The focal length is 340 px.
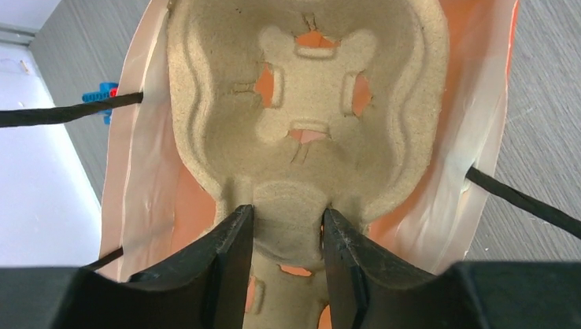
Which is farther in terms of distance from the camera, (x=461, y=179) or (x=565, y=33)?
(x=565, y=33)

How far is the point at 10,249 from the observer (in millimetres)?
496

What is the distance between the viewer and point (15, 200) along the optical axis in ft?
1.736

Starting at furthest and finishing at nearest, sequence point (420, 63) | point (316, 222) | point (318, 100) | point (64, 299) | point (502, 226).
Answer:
1. point (502, 226)
2. point (318, 100)
3. point (316, 222)
4. point (420, 63)
5. point (64, 299)

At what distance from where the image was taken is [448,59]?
11.8cm

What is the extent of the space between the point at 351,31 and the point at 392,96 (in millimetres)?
40

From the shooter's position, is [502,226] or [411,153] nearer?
[411,153]

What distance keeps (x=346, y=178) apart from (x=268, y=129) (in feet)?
0.153

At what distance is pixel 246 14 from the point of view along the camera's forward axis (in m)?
0.144

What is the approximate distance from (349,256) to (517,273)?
5.7 cm

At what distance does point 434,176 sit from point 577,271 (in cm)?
10.7

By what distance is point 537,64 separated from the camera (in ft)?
0.969

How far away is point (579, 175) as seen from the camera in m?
0.292

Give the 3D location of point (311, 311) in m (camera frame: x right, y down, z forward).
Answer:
(0.011, 0.078, 0.179)

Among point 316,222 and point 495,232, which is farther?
point 495,232

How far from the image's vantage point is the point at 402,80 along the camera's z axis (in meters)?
0.123

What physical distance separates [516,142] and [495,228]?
85mm

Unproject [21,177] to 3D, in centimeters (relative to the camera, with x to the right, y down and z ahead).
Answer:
(-43.7, 2.1, 55.0)

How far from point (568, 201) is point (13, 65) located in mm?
845

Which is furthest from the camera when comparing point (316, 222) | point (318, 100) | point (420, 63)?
point (318, 100)

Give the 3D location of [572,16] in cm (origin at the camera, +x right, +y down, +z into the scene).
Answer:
(23.4, -12.3, 28.1)

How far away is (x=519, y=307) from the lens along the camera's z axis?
3.1 centimetres

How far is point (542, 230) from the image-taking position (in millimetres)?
309
